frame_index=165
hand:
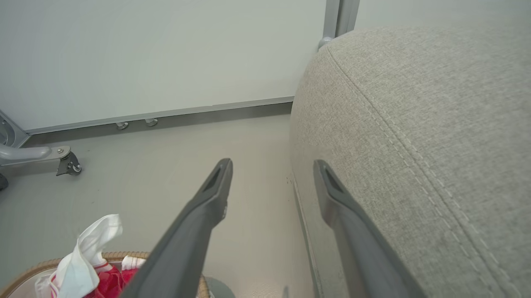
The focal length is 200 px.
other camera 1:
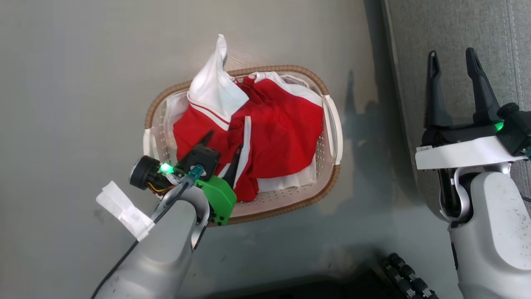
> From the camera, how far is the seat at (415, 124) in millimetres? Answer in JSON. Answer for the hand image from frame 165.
{"answer_mm": 134}
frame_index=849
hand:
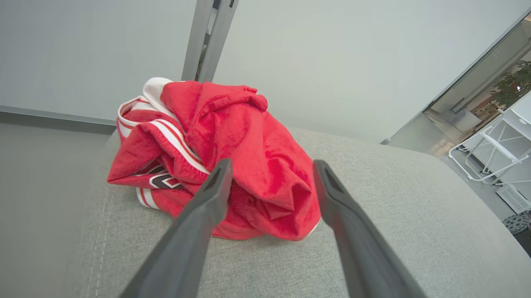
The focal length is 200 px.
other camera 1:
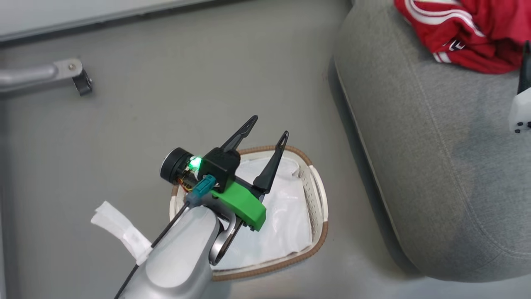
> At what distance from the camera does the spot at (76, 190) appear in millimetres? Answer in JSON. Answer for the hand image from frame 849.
{"answer_mm": 473}
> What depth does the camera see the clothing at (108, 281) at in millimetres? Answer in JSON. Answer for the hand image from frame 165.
{"answer_mm": 233}
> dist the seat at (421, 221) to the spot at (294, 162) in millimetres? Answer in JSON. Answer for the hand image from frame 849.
{"answer_mm": 331}
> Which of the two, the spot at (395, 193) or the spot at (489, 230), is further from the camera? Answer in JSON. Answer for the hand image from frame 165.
{"answer": "spot at (395, 193)"}
